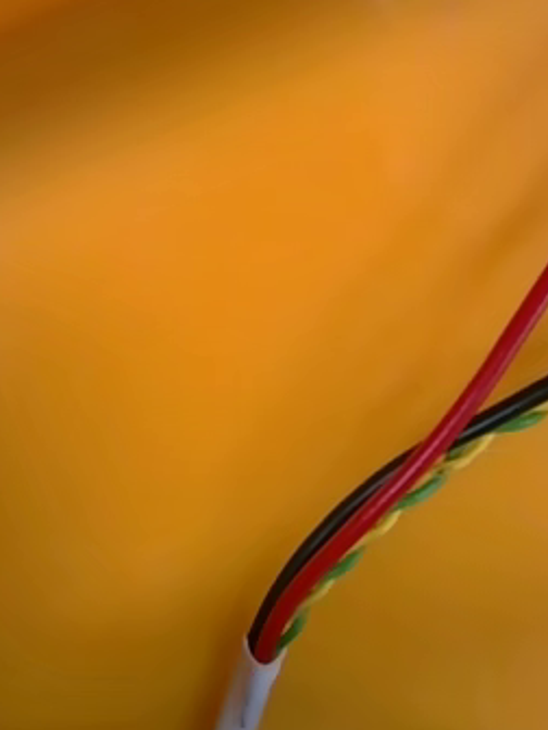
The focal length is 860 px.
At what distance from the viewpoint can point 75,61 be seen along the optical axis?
0.072 metres

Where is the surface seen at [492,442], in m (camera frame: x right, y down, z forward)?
(0.021, 0.008, 0.085)

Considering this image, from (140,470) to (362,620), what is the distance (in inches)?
1.16

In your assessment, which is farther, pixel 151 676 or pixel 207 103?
pixel 151 676

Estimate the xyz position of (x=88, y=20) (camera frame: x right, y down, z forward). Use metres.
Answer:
(-0.016, -0.029, 0.071)

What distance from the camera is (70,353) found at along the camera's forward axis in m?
0.080

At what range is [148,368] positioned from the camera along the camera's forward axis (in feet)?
0.266

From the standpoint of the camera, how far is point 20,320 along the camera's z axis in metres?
0.079

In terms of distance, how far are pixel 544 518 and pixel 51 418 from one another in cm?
5.1

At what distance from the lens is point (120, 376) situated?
81mm

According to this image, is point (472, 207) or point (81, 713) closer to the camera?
point (472, 207)

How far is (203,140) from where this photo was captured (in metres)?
0.074

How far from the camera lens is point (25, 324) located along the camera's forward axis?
7.9 cm

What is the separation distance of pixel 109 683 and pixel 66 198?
55mm

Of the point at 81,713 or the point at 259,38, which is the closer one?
the point at 259,38

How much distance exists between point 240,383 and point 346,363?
0.010 meters

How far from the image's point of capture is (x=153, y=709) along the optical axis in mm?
97

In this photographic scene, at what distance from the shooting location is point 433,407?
0.274 ft

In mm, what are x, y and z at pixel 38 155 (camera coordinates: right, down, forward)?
(-21, -18, 74)
